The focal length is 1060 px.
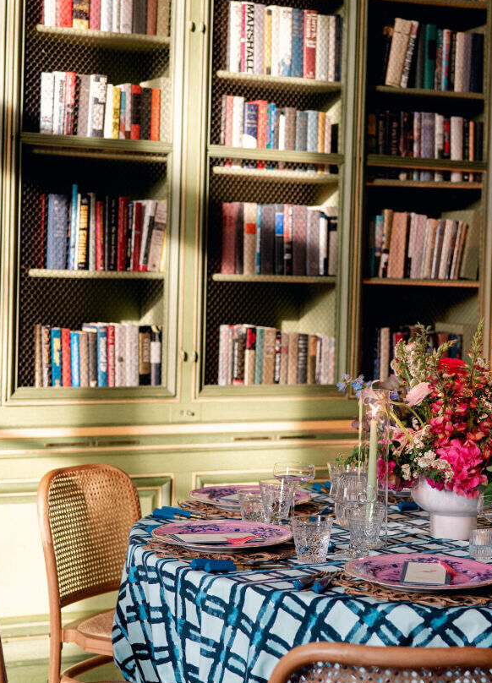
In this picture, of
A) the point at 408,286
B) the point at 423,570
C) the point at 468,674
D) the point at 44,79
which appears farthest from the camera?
the point at 408,286

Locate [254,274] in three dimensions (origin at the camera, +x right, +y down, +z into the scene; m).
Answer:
(0.03, -0.24, 3.71)

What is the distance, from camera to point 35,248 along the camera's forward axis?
345 cm

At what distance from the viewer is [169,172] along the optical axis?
11.6ft

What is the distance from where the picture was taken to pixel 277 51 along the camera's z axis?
3682 millimetres

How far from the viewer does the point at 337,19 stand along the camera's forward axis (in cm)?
374

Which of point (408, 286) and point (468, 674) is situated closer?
point (468, 674)

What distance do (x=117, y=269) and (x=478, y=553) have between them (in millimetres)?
1854

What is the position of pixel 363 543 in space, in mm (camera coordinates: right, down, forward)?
(232, 399, 2104)

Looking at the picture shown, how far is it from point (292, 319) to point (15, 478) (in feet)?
3.95

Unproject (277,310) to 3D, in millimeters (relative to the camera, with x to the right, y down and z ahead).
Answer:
(119, -116, 3958)

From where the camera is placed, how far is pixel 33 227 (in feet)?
11.3

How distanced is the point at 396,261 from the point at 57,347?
50.1 inches

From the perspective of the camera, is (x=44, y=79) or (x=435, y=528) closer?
(x=435, y=528)

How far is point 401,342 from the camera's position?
2.35m

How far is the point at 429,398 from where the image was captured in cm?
225

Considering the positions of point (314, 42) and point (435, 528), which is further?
point (314, 42)

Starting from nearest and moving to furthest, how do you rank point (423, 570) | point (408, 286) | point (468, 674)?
point (468, 674), point (423, 570), point (408, 286)

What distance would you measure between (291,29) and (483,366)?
186 centimetres

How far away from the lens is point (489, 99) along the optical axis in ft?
12.8

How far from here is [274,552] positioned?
214 centimetres

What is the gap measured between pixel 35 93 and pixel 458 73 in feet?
5.15

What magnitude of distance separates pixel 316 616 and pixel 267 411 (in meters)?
1.89
